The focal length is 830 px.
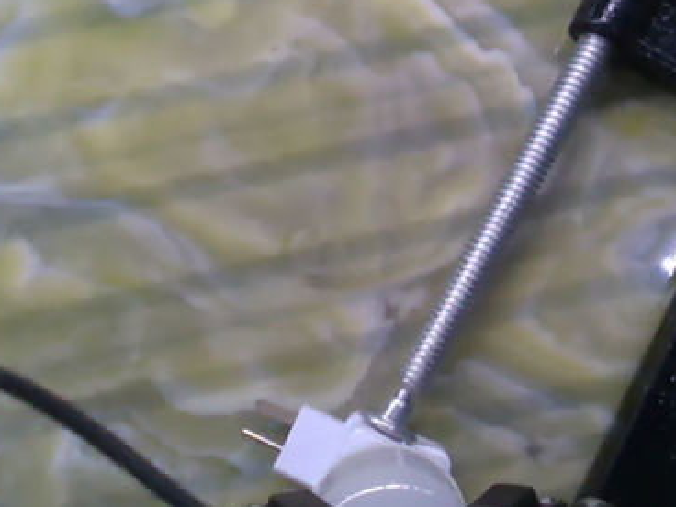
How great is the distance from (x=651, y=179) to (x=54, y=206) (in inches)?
9.75

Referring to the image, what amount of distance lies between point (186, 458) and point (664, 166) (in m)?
0.23

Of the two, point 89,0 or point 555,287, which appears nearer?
point 555,287

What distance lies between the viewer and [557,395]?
13.12 inches

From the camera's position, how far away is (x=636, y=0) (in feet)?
1.05

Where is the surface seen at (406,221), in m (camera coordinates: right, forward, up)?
(0.029, 0.344, 0.013)

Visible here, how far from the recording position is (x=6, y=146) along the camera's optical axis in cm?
36.0

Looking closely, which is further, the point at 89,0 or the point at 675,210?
the point at 89,0

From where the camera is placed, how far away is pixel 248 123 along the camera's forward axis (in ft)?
1.16

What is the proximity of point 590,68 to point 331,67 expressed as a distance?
0.350 feet

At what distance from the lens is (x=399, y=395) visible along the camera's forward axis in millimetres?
324

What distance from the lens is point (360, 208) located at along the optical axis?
346 millimetres

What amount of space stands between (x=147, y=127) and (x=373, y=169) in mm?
95

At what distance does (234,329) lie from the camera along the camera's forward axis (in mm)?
346

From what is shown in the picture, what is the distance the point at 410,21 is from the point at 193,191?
116 mm

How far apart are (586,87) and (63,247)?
0.22 m

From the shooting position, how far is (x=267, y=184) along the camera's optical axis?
350mm

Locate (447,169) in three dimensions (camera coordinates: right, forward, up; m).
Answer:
(0.046, 0.345, 0.035)

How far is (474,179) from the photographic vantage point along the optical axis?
0.34 meters

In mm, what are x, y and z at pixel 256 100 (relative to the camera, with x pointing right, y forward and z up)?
(-34, 354, 64)

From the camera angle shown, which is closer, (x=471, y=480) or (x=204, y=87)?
(x=471, y=480)
